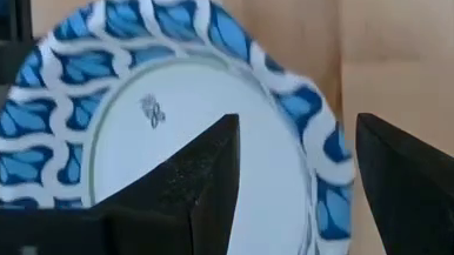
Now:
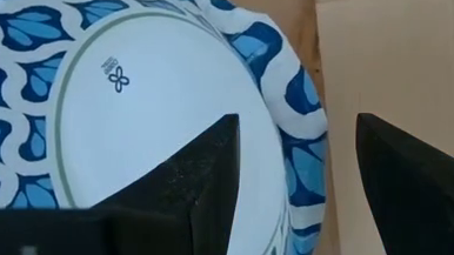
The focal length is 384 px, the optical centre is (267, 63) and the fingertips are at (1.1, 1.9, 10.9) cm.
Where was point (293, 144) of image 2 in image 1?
[327, 188]
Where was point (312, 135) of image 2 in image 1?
[343, 181]
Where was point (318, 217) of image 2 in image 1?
[344, 251]
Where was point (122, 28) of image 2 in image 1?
[164, 71]
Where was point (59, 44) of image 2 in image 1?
[106, 81]
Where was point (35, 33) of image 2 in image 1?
[88, 71]
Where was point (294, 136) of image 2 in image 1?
[328, 182]
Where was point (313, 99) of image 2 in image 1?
[346, 151]
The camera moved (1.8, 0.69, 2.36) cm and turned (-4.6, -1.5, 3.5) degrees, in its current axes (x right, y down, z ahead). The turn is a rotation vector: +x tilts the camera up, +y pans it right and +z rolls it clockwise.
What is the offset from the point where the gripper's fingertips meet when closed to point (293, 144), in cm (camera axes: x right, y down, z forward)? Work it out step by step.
Same point in image 1: (327, 188)
Lens distortion: small
Without the rotation = (327, 188) rotated by (4.6, 1.5, -3.5) degrees = (342, 151)
Shift in x = 342 - 293 = 49 px
Pixels from centre = 342 - 267 = 75 px
Depth = (focal length · move right - pixels from centre · move ahead) / shift = (384 · 1.8 - 75 · 2.36) / 49 = (691.2 - 177) / 49 = 514.2 / 49 = 10.5 cm
Right of the camera = (x - centre x) · depth / focal length = (293 - 267) · 10.5 / 384 = 0.7 cm
Down from the camera = (y - centre y) · depth / focal length = (144 - 63) · 10.5 / 384 = 2.2 cm
Offset = (right, down, depth) - fingertips = (0.7, 2.2, 10.5) - (1.1, 1.9, 10.9) = (-0.4, 0.3, -0.4) cm
Between the fingers? yes
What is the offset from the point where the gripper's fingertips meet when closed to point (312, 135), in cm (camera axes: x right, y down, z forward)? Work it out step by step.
Same point in image 1: (343, 181)
Lens distortion: small
Without the rotation = (343, 181) rotated by (4.6, 1.5, -3.5) degrees = (358, 144)
Shift in x = 358 - 312 = 46 px
Pixels from centre = 358 - 267 = 91 px
Depth = (focal length · move right - pixels from centre · move ahead) / shift = (384 · 1.8 - 91 · 2.36) / 46 = (691.2 - 214.76) / 46 = 476.44 / 46 = 10.4 cm
Right of the camera = (x - centre x) · depth / focal length = (312 - 267) · 10.4 / 384 = 1.2 cm
Down from the camera = (y - centre y) · depth / focal length = (135 - 63) · 10.4 / 384 = 2.0 cm
Offset = (right, down, depth) - fingertips = (1.2, 2.0, 10.4) - (1.1, 1.9, 10.9) = (0.1, 0.1, -0.5) cm
Between the fingers? yes
